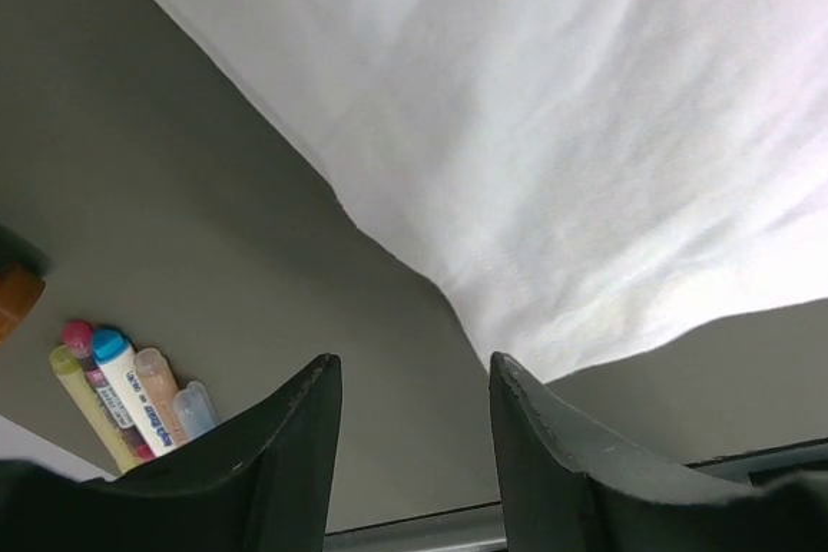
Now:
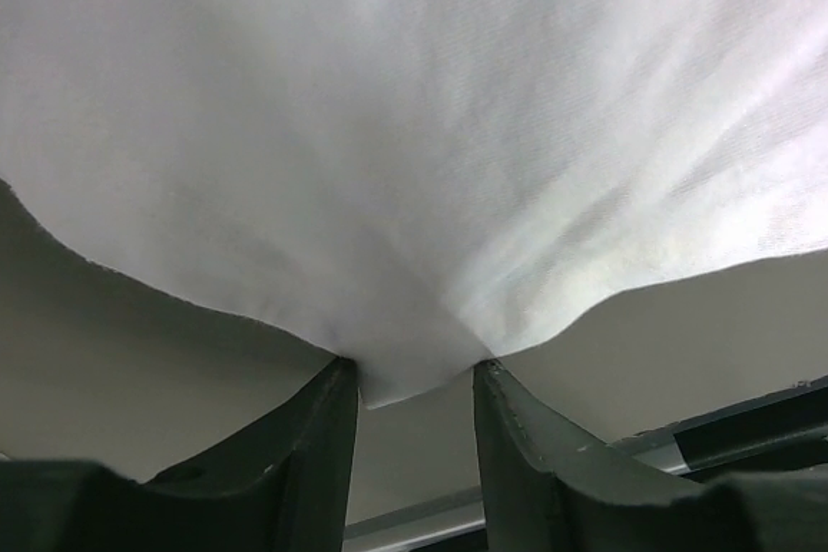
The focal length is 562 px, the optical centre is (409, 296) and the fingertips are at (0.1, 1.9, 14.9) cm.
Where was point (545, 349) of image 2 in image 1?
[652, 356]
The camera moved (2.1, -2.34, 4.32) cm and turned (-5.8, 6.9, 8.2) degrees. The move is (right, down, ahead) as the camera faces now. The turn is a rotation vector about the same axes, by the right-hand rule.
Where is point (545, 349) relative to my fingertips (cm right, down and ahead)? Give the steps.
Same point in image 1: (652, 356)
Lens distortion: small
Without the rotation = (652, 356) rotated by (5.8, -6.9, -8.2) degrees = (577, 269)
Disparity in y = 269 - 349 = -80 px
Pixels from centre = 269 - 296 = -27 px
Depth = (focal length * move down - pixels from centre * move ahead) / disparity = (562 * (-2.34) - (-27) * 4.32) / (-80) = (-1315.08 - (-116.64)) / (-80) = -1198.44 / (-80) = 15.0 cm
Right of the camera = (x - centre x) * depth / focal length = (545 - 409) * 15.0 / 562 = 3.6 cm
Down from the camera = (y - centre y) * depth / focal length = (349 - 296) * 15.0 / 562 = 1.4 cm
From the fingertips = (right, down, depth) - fingertips = (3.6, 1.4, 15.0) - (0.1, 1.9, 14.9) = (3.5, -0.5, 0.1) cm
If I closed now, would that point be between the fingertips? maybe
